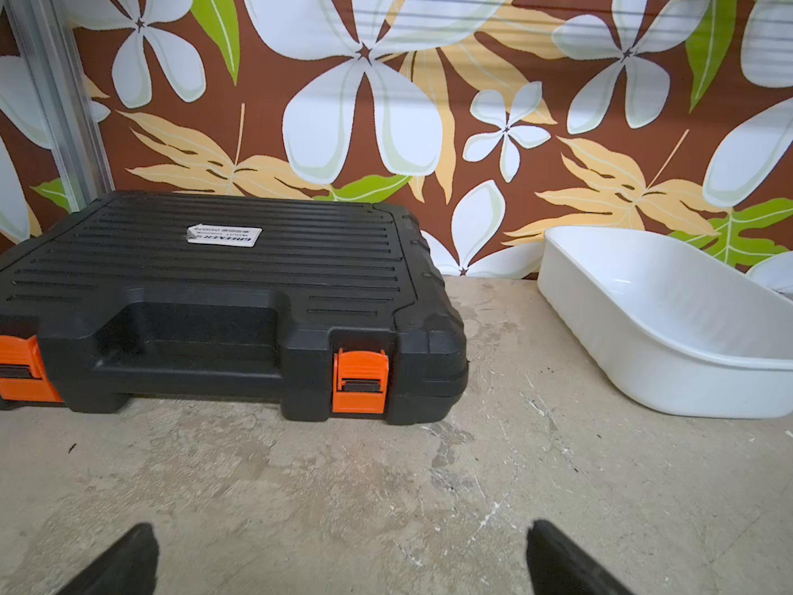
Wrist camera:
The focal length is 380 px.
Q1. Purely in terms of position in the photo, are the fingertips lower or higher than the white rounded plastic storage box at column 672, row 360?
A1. lower

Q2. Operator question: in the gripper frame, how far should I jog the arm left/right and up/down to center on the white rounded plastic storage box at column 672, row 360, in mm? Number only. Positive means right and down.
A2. 234, 52

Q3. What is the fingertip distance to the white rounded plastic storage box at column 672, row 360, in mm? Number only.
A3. 293

